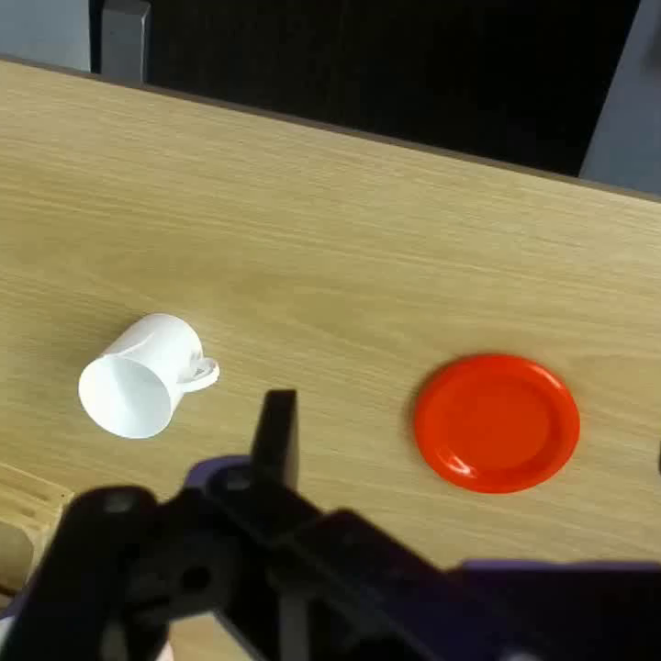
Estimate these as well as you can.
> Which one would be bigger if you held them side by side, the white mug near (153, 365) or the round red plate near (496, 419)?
the round red plate
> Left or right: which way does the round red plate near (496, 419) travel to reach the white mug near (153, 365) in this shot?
left
